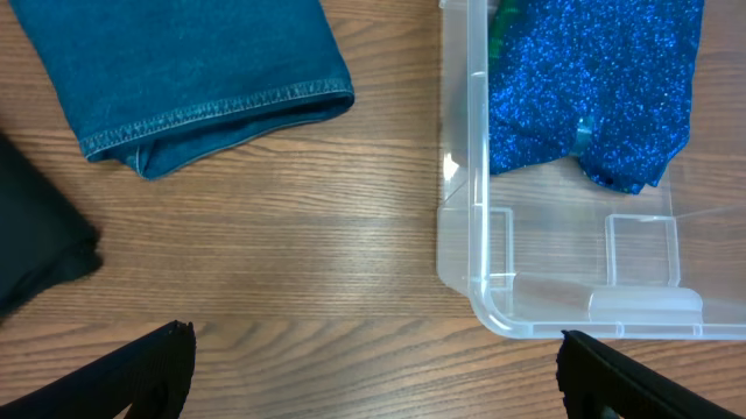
**In the camera view, which way is the container at column 568, row 255 from the denim at column 184, row 76: left or right?
A: left
B: right**
B: right

**On screen, is the denim at column 184, row 76 positioned down or up compared with the container at column 568, row 255?
A: down
B: up**
B: up

**Hey, if I nudge the gripper 50cm forward, are the fingertips going to end up short of the denim at column 184, row 76?
A: No
B: Yes**
A: No

